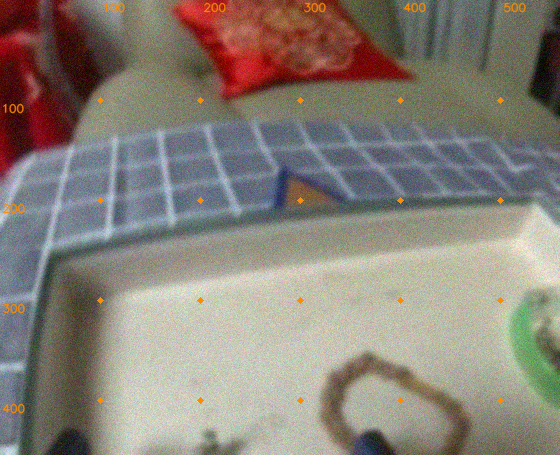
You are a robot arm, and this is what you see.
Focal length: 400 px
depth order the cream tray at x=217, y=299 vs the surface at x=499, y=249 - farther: surface at x=499, y=249
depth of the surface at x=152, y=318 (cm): 17.2
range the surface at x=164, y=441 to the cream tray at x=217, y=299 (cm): 7.3
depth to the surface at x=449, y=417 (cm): 14.0
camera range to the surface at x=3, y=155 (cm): 58.9
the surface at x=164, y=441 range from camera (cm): 12.6
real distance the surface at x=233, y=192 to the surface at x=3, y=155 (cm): 56.9
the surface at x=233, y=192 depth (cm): 26.3
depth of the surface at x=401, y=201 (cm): 20.9
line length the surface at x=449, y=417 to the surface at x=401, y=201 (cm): 11.2
